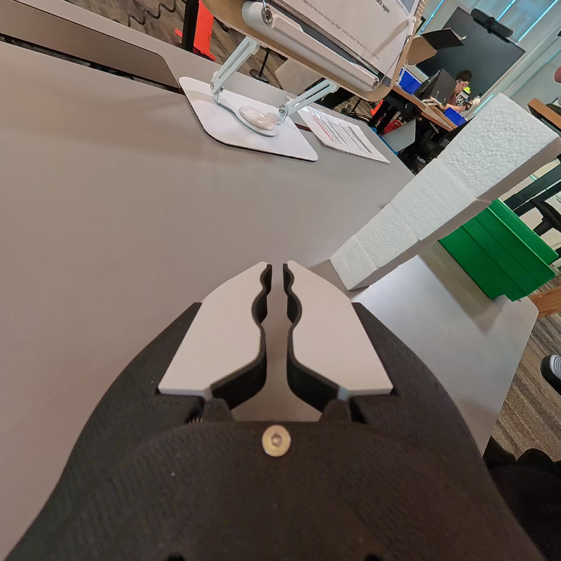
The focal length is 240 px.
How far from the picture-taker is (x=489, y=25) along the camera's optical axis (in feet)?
13.181

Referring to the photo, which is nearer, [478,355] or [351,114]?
[478,355]

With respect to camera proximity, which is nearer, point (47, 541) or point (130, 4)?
point (47, 541)

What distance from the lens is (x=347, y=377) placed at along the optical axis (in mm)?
67

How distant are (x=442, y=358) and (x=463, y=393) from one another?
4.2 centimetres

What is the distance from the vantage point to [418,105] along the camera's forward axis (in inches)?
95.37

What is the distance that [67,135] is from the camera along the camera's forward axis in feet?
0.718

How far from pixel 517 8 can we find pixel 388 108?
14.939 ft

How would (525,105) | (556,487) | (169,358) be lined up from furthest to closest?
(525,105)
(556,487)
(169,358)

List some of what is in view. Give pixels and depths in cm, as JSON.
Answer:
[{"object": "grey table", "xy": [121, 212], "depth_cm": 20.1}]

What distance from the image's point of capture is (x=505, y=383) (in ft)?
1.098

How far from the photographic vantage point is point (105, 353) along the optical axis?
14.4cm

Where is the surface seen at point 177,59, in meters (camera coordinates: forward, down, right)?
(0.413, -0.388, -0.180)

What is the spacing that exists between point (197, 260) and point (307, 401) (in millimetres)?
169

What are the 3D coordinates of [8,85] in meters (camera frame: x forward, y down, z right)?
(0.218, -0.180, -0.251)

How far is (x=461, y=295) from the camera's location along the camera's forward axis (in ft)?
1.400

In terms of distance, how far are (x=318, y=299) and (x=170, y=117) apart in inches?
13.65

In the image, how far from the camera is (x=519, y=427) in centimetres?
147.6
